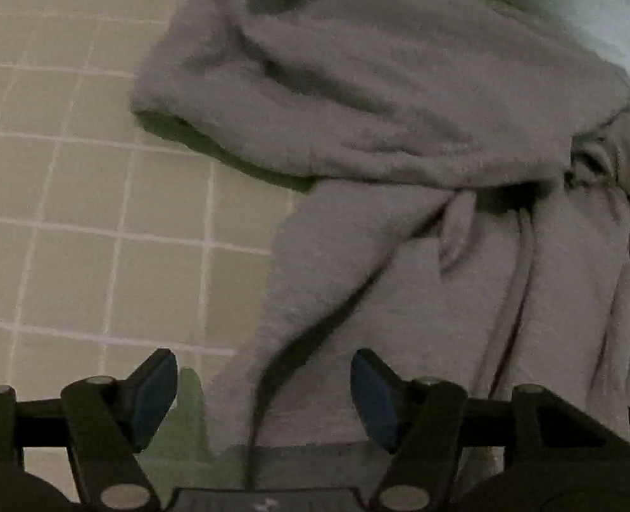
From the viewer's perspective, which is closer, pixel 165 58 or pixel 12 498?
pixel 12 498

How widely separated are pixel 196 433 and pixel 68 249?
0.286ft

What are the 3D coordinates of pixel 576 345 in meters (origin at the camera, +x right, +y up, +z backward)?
(0.136, -0.046, -0.218)

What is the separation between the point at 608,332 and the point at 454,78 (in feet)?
0.548

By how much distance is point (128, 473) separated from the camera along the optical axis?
6.3 cm

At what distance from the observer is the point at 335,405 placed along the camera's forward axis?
0.181 metres

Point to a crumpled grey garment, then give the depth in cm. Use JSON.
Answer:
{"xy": [392, 117], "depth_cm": 22.7}

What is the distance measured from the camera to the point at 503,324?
21.5 centimetres

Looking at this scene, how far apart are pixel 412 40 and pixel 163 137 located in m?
0.153

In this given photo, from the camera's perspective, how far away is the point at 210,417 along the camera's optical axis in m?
0.164

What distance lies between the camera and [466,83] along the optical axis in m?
0.243

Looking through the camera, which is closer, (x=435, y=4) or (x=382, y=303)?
(x=382, y=303)

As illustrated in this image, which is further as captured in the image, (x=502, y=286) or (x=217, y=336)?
(x=502, y=286)

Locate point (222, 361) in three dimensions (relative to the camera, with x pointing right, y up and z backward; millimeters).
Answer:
(-34, -40, -175)

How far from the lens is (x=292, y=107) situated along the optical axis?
8.69 inches

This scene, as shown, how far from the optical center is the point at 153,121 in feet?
0.675

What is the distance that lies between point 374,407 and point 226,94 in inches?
6.28

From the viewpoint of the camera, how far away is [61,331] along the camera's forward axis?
159mm
